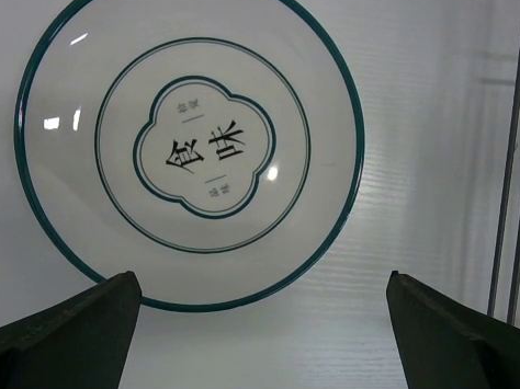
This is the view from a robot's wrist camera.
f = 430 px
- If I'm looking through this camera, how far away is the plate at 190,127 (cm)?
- ~23 centimeters
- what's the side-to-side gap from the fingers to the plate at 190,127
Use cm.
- Left 4 centimeters
